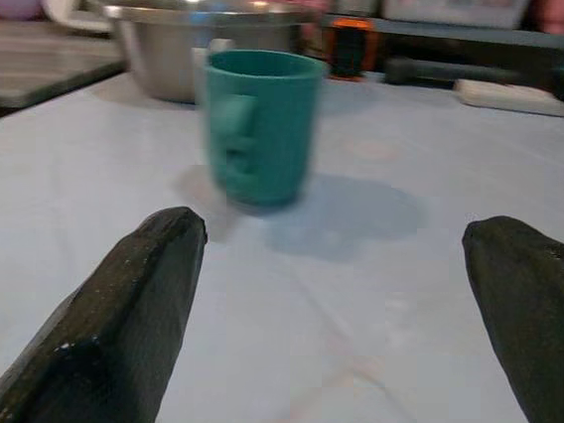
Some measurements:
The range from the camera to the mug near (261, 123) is 239 millimeters.
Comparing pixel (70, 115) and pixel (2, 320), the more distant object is pixel (70, 115).
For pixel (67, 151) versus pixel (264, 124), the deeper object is pixel (67, 151).
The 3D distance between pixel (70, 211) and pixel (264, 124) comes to 147 millimeters.
